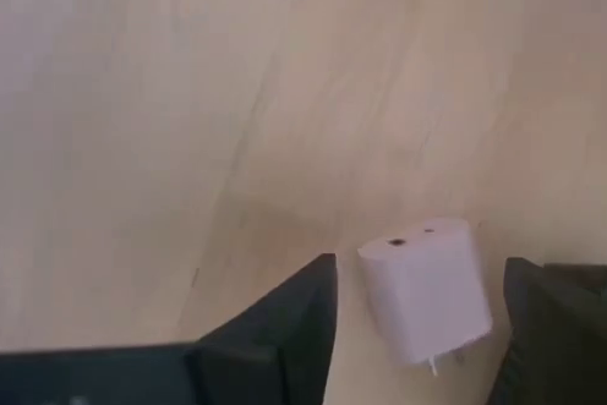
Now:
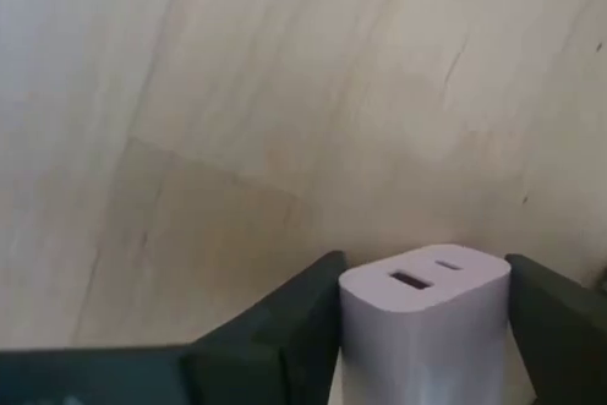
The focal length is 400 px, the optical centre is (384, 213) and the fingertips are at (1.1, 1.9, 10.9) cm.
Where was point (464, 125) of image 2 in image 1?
[435, 174]
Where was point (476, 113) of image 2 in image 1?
[443, 166]
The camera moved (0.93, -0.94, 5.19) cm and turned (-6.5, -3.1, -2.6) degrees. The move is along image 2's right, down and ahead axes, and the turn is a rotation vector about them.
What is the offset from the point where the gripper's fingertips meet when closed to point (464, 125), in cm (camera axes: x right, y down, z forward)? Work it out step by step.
In image 1: (435, 174)
Lens distortion: small
With the camera's turn undone = (435, 174) rotated by (6.5, 3.1, 2.6) degrees = (461, 130)
Shift in y = 130 - 125 = 5 px, too small to triangulate
Estimated depth ≈ 10.5 cm
Right of the camera = (x - centre x) * depth / focal length = (464 - 384) * 10.5 / 400 = 2.1 cm
Down from the camera = (y - centre y) * depth / focal length = (125 - 213) * 10.5 / 400 = -2.3 cm
From the fingertips = (right, down, depth) - fingertips = (2.1, -2.3, 10.5) - (1.1, 1.9, 10.9) = (1.0, -4.2, -0.4) cm
Between the fingers? no
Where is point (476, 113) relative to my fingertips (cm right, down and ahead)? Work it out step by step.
In image 1: (443, 166)
Lens distortion: small
With the camera's turn undone = (443, 166) rotated by (6.5, 3.1, 2.6) degrees = (470, 122)
Shift in y = 122 - 113 = 9 px, too small to triangulate
Estimated depth ≈ 10.5 cm
Right of the camera = (x - centre x) * depth / focal length = (476 - 384) * 10.5 / 400 = 2.4 cm
Down from the camera = (y - centre y) * depth / focal length = (113 - 213) * 10.5 / 400 = -2.6 cm
From the fingertips = (right, down, depth) - fingertips = (2.4, -2.6, 10.5) - (1.1, 1.9, 10.9) = (1.3, -4.5, -0.4) cm
Between the fingers? no
